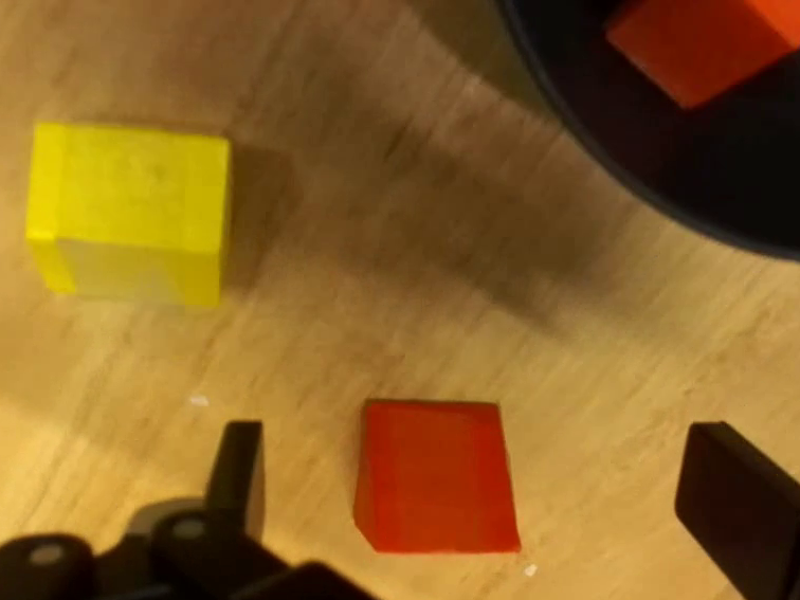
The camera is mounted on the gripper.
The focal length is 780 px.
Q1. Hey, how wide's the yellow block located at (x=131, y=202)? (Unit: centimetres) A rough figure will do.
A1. 4 cm

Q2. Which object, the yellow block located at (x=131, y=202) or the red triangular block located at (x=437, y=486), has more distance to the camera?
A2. the red triangular block

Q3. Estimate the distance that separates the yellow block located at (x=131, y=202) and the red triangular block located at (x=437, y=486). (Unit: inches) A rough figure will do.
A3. 4 in

